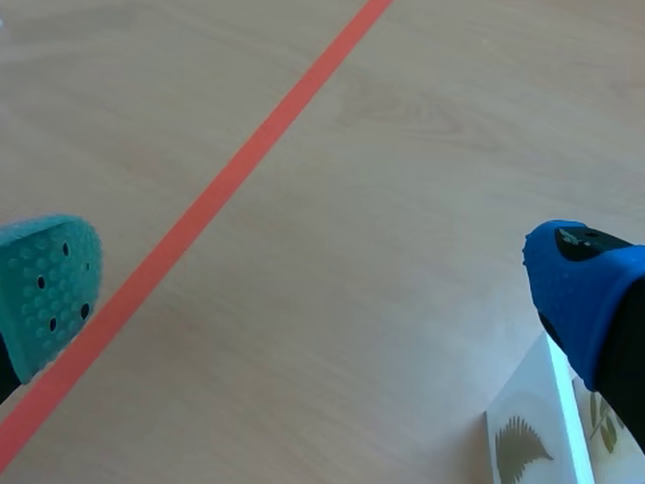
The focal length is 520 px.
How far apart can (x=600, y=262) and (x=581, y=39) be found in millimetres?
437

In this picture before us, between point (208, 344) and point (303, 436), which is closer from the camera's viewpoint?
point (303, 436)

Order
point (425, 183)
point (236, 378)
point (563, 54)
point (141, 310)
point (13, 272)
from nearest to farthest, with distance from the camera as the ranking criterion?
point (13, 272)
point (236, 378)
point (141, 310)
point (425, 183)
point (563, 54)

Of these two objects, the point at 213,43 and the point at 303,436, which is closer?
the point at 303,436

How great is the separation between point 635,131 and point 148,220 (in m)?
0.370

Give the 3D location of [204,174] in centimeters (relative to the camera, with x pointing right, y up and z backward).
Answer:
(-8.7, 5.1, -39.4)

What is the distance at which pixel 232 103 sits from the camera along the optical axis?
16.92 inches

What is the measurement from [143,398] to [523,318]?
0.758 feet

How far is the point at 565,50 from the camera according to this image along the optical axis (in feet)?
1.421

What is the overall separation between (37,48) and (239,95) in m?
0.204

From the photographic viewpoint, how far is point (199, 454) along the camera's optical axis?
0.293 m

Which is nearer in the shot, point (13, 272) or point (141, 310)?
point (13, 272)

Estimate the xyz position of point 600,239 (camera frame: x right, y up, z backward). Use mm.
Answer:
(51, 0, -92)

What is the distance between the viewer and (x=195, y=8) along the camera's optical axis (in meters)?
0.500

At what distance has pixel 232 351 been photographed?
321 mm

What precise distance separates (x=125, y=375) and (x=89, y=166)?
0.567ft

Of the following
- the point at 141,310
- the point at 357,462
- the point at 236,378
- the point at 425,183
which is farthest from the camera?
the point at 425,183

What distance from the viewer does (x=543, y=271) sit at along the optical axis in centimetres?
10.3

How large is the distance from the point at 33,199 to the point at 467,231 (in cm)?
31.3

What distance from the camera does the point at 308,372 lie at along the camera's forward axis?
311 mm

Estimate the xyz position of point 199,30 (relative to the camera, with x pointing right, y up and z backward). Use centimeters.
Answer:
(-11.3, 19.5, -48.2)

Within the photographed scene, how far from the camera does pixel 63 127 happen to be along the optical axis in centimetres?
43.0

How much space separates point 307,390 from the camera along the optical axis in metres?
0.306
